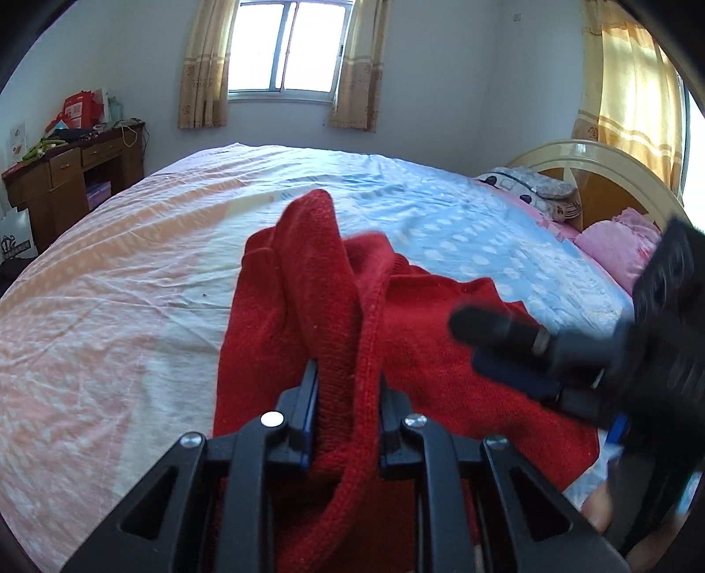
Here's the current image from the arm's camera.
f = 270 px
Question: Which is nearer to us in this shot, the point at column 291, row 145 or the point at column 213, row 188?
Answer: The point at column 213, row 188.

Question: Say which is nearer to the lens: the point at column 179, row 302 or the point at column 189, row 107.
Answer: The point at column 179, row 302.

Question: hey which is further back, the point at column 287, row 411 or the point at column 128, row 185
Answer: The point at column 128, row 185.

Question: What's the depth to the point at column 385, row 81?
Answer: 1.51 metres.

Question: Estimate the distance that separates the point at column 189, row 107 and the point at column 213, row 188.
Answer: 1.69 metres.

